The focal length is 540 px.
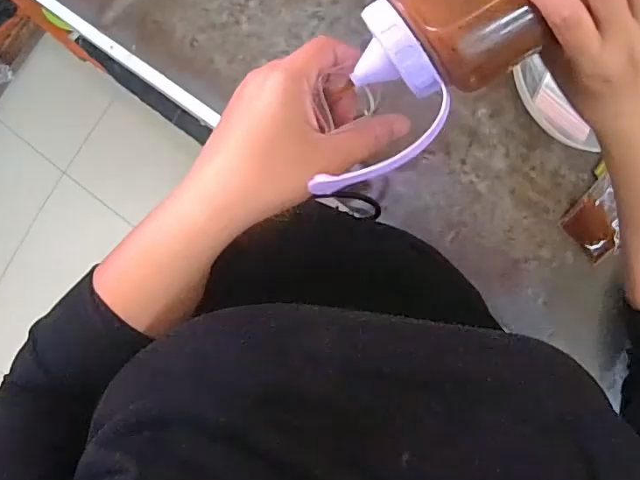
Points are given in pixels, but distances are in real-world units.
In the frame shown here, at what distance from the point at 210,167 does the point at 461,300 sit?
0.28 meters

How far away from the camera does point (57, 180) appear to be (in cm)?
133.5

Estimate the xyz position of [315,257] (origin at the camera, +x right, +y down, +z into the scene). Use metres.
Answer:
(-0.004, 0.017, 0.526)

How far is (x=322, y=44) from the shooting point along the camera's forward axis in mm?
301

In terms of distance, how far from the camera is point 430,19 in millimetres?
253

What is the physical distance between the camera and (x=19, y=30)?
115.2 centimetres

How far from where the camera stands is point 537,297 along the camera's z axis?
1.768 feet

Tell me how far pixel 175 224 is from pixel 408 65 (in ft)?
0.50

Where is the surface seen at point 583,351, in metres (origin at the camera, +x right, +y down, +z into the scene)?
(0.293, 0.124, 0.542)

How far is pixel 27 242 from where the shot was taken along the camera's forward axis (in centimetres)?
134.6

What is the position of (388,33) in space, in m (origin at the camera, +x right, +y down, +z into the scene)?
(0.037, -0.107, 0.266)

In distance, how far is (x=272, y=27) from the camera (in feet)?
1.73

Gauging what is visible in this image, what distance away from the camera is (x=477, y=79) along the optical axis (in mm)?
279

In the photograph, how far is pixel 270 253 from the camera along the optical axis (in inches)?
20.90
